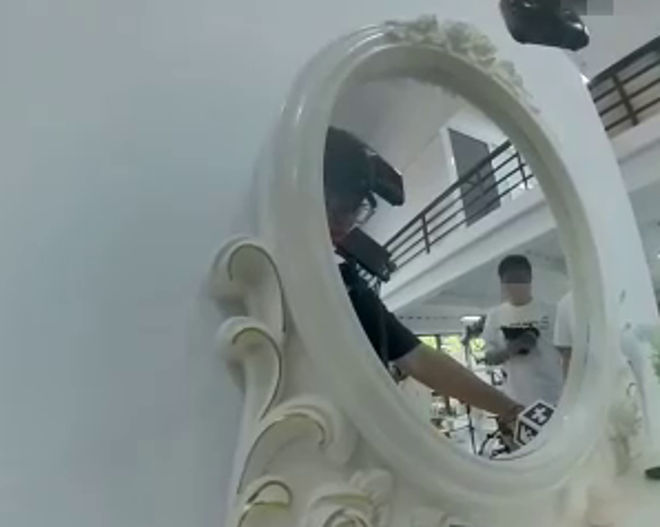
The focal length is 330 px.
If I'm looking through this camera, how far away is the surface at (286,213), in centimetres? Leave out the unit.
29.0
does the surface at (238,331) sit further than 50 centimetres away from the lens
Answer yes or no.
no
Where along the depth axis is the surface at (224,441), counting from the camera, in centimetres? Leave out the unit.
25.2
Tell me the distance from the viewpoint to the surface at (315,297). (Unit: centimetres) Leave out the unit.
26.7
